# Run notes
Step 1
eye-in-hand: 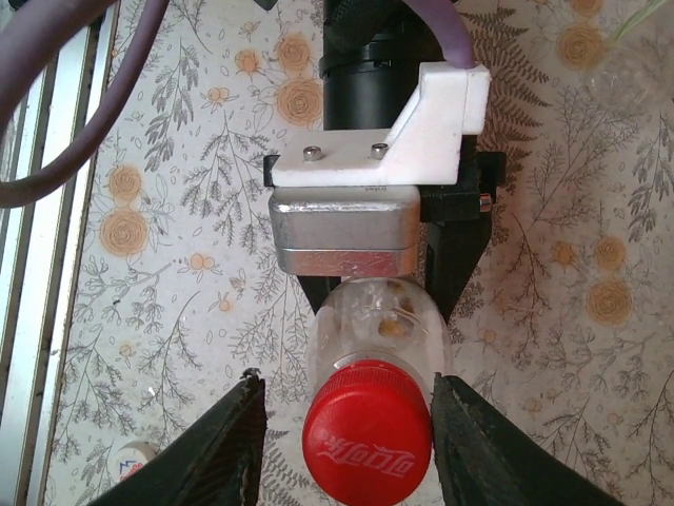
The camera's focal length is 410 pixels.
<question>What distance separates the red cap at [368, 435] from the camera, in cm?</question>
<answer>8.9 cm</answer>
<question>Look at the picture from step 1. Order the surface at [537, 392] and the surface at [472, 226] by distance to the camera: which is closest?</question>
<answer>The surface at [472, 226]</answer>
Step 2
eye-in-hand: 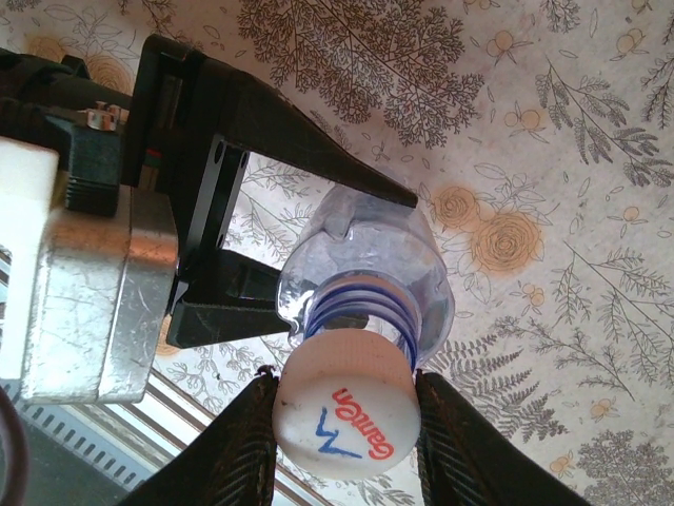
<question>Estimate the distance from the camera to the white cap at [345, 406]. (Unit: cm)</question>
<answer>8.2 cm</answer>
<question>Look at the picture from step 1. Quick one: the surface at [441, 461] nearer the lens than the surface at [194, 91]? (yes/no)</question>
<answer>Yes</answer>
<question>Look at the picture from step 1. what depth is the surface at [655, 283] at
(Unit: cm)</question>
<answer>33.9 cm</answer>
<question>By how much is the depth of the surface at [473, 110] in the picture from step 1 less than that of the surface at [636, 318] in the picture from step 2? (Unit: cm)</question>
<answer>17.7 cm</answer>
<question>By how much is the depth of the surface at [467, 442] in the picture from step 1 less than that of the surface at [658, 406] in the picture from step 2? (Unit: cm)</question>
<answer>22.7 cm</answer>
